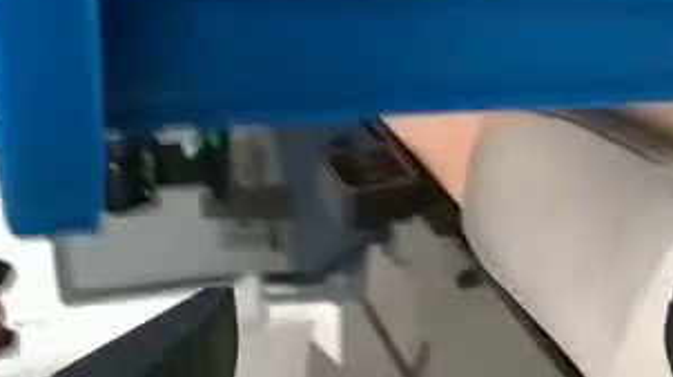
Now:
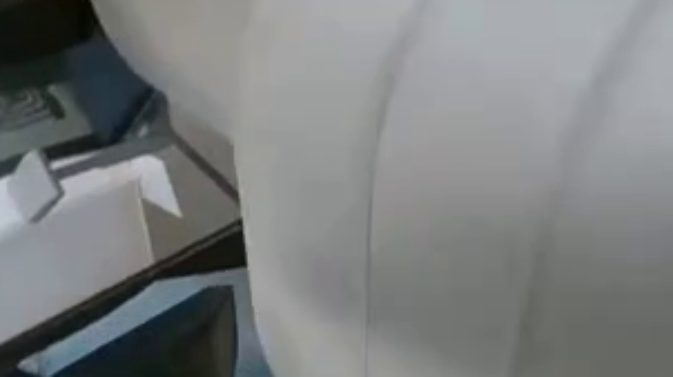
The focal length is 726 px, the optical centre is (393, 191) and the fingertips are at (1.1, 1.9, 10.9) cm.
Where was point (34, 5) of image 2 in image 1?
[391, 191]
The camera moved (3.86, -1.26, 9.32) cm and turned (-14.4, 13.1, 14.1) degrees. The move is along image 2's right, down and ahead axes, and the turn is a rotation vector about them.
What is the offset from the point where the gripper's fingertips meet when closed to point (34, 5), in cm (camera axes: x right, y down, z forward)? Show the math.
Same point in image 1: (391, 191)
Lens distortion: small
Corrected for the turn = (391, 191) rotated by (14.4, -13.1, -14.1) degrees = (197, 25)
Parallax in x = 197 - 34 = 163 px
Pixels from centre = 197 - 393 = -196 px
Depth = (focal length × move right - pixels from centre × move ahead) / parallax = (726 × 3.86 - (-196) × 9.32) / 163 = (2802.36 - (-1826.72)) / 163 = 4629.08 / 163 = 28.4 cm
Right of the camera ≈ -14.2 cm
Down from the camera ≈ -7.3 cm
Offset = (right, down, depth) - fingertips = (-14.2, -7.3, 28.4) - (1.1, 1.9, 10.9) = (-15.3, -9.2, 17.5) cm
Between the fingers? no
